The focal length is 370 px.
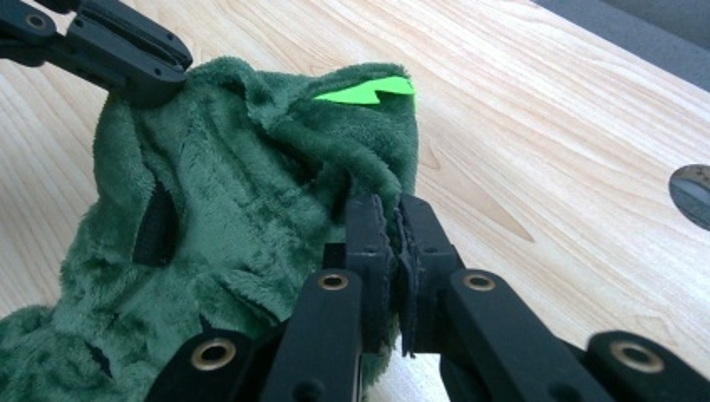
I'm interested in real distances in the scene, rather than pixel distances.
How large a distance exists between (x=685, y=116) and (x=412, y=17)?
0.213 meters

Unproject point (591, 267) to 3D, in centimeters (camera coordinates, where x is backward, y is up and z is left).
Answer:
(-20.7, -3.8, -13.6)

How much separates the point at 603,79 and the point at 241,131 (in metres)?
0.269

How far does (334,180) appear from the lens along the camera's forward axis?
12.0 centimetres

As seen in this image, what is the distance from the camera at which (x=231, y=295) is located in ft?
0.381

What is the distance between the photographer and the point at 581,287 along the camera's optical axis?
0.662ft

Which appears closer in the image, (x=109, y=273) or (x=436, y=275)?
(x=436, y=275)

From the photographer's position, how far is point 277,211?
12.3 centimetres

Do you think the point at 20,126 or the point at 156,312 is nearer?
the point at 156,312

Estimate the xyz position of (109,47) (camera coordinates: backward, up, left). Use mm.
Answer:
(-129, 54, 87)

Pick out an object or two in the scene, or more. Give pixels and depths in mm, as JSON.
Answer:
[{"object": "garment", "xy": [226, 218], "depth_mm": 127}, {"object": "table", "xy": [690, 190], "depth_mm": 227}]

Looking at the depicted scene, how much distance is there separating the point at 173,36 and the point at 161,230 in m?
0.080

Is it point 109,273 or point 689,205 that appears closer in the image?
point 109,273

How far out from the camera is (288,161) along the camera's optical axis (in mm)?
138

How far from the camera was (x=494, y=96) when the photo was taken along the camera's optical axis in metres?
0.265

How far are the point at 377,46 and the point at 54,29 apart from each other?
0.718 ft

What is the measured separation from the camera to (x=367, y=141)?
0.117 meters

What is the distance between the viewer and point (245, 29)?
30.5 cm
